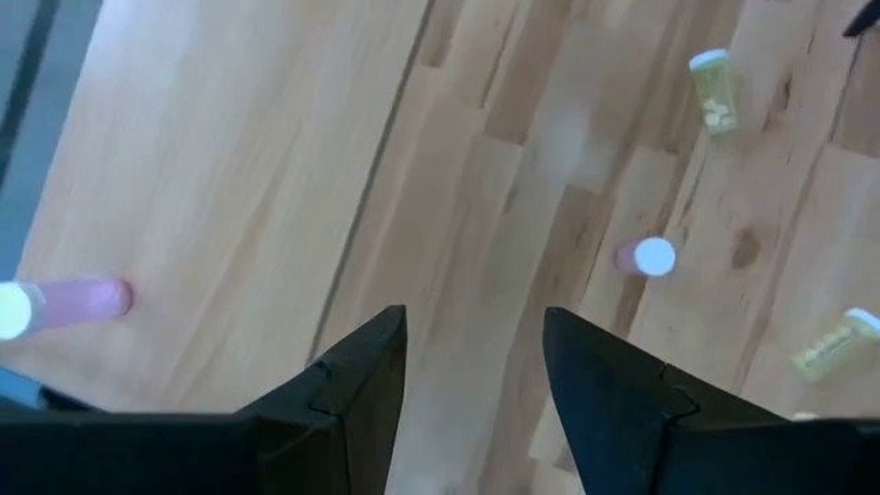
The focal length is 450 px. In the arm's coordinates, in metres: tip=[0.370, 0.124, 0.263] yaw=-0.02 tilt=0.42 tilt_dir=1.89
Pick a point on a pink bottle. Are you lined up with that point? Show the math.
Pink bottle: at (62, 303)
Where the gripper would land: (504, 288)
Gap right in the image ≈ -0.212 m
Gap up in the image ≈ 0.000 m
Image right, in the arm's axes = (cos(yaw), sin(yaw)) = (cos(-0.02), sin(-0.02)) = (1.000, -0.020)
Image up, in the arm's axes = (-sin(yaw), cos(yaw)) = (0.020, 1.000)
Move = gap right * image right + gap up * image up = -0.212 * (1.000, -0.020) + 0.000 * (0.020, 1.000) = (-0.212, 0.004) m
New position = tip + move = (0.370, 0.124) + (-0.212, 0.004) = (0.158, 0.128) m
Length of the move = sqrt((-0.212)^2 + 0.004^2) = 0.212 m
Lined up (within 0.02 m)? 0.212 >= 0.02, so no
